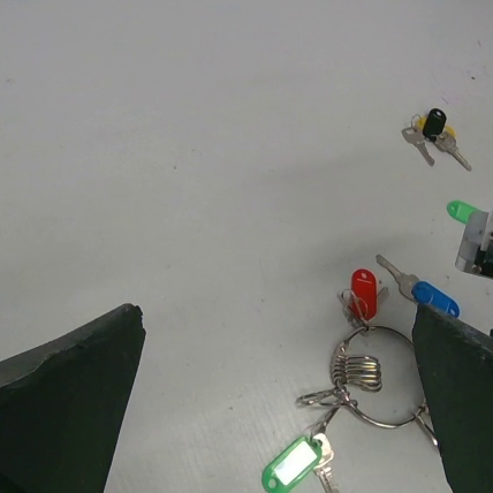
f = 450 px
**If the picture were gradually cropped from its right side, which of the green-tagged key at pixel (300, 457) or the green-capped key at pixel (459, 210) would survive longer?**
the green-tagged key

**For someone standing across from the camera and looking straight back at it, is the green-capped key at pixel (459, 210) to the right or left of the green-tagged key at pixel (300, 457)?**
left

**Viewing this photo on a small screen that starts at the top and scrolls down, which of the green-capped key at pixel (459, 210) or the green-tagged key at pixel (300, 457) comes into view first?**
the green-capped key

**Reading the image line by line, starting at the top like a page of text, which of the green-capped key at pixel (459, 210) or the green-tagged key at pixel (300, 457) comes later?**
the green-tagged key

